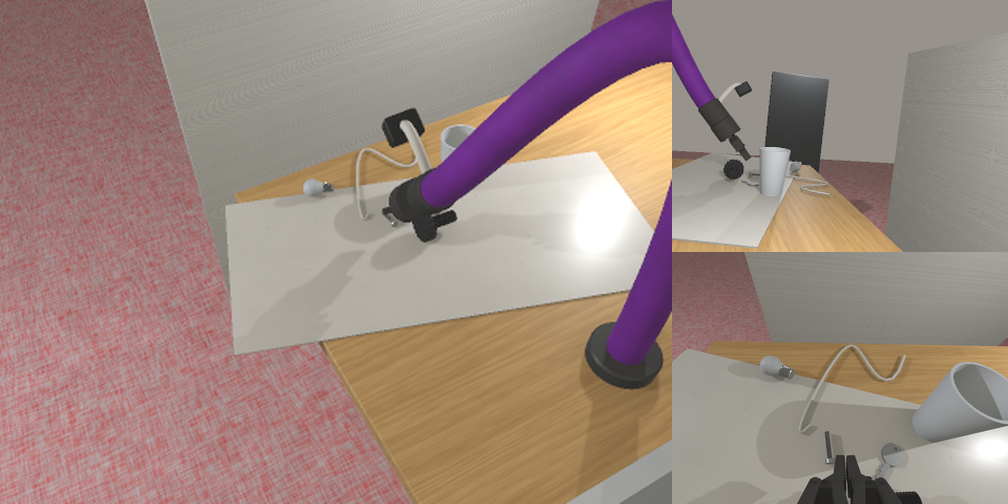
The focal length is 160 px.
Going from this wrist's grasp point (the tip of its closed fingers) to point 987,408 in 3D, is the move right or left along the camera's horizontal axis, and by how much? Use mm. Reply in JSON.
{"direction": "right", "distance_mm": 155}

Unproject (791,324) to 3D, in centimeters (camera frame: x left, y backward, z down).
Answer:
(19.3, -63.5, -21.2)

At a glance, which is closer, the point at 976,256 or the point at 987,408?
the point at 987,408

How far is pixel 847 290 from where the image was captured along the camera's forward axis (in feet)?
1.79

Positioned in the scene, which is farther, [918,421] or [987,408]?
[918,421]

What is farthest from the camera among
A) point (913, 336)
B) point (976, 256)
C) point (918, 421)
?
point (913, 336)

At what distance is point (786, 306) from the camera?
1.881 ft

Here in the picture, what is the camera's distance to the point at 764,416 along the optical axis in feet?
0.69

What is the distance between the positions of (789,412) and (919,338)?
29.19 inches

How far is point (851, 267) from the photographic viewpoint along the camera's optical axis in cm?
49.0

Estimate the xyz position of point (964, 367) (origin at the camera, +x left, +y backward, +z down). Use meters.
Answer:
(-0.132, -0.169, -0.011)

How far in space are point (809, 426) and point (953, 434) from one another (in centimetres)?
16.5

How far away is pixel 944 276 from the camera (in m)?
0.54

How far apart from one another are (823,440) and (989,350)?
403 mm

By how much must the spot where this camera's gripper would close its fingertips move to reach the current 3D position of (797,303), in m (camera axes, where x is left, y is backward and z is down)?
(0.155, -0.423, -0.341)

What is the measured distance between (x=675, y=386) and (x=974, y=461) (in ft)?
1.35

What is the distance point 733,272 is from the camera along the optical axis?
1976mm

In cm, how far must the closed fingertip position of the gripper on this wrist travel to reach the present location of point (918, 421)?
11.9

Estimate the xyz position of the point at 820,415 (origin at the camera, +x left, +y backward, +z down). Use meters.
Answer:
(0.026, -0.218, 0.052)

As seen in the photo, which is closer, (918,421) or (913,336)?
(918,421)

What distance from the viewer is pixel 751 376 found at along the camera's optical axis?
24.2 cm

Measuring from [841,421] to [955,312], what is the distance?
723mm

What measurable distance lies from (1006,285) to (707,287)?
95.94 inches

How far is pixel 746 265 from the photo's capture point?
2.14m

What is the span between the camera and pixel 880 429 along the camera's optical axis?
0.710 feet

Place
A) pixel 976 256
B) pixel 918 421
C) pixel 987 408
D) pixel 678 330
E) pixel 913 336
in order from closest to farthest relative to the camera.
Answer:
1. pixel 987 408
2. pixel 918 421
3. pixel 976 256
4. pixel 913 336
5. pixel 678 330
